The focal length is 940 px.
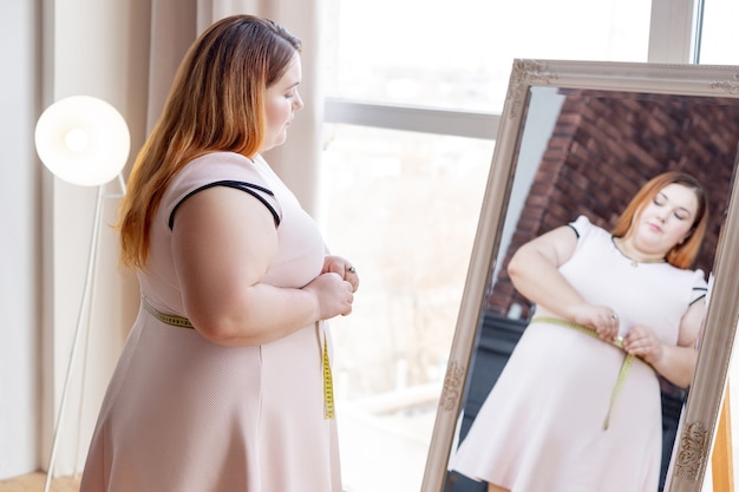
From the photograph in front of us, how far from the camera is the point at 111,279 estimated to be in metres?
3.25

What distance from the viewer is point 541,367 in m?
1.88

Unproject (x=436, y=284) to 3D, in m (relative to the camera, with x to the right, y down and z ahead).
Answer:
(0.31, 0.18, 4.35)

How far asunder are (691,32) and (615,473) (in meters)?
0.96

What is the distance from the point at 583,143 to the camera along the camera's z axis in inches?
75.4

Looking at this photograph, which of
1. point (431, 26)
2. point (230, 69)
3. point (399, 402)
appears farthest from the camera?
point (399, 402)

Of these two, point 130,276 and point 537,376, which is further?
point 130,276

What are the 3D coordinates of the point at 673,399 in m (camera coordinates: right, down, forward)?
(0.55, 0.28, 1.69)

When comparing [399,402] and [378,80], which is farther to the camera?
[399,402]

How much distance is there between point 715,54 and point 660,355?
73 cm

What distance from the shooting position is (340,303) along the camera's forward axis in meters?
1.78

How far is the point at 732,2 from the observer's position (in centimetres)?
202

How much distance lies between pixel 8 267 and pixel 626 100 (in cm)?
215

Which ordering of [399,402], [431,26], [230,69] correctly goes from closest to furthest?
[230,69] → [431,26] → [399,402]

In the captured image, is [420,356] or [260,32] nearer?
[260,32]

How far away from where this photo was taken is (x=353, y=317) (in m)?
4.34

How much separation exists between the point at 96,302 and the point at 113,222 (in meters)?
0.28

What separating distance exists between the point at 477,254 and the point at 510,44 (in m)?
0.96

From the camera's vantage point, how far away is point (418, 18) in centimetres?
301

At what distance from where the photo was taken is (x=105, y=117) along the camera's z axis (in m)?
2.65

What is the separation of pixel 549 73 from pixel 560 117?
99 millimetres

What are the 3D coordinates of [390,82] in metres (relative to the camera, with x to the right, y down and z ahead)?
(0.07, -0.56, 3.20)

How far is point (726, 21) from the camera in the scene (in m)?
2.02
